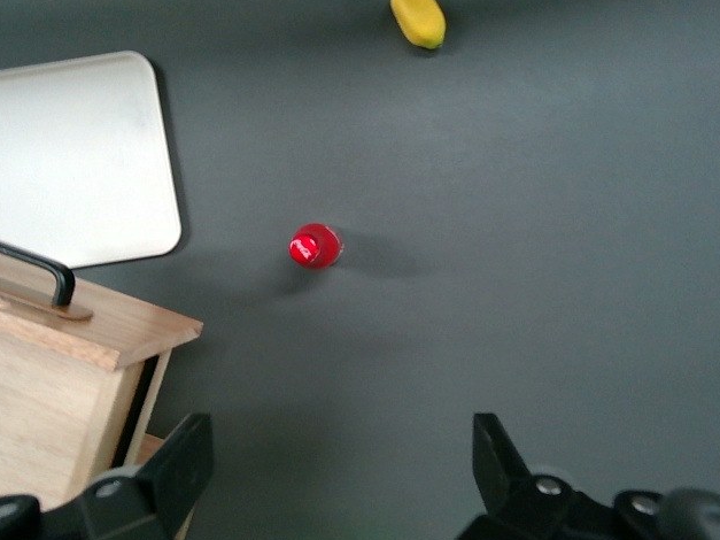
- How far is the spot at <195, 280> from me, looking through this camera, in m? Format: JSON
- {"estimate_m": 0.609}
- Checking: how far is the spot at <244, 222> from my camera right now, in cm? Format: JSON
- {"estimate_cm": 60.2}
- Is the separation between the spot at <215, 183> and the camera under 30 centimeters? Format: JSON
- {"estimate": false}
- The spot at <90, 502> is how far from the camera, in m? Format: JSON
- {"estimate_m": 0.095}
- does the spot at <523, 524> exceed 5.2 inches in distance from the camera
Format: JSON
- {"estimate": false}
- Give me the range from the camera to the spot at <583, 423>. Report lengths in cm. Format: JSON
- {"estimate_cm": 60.5}
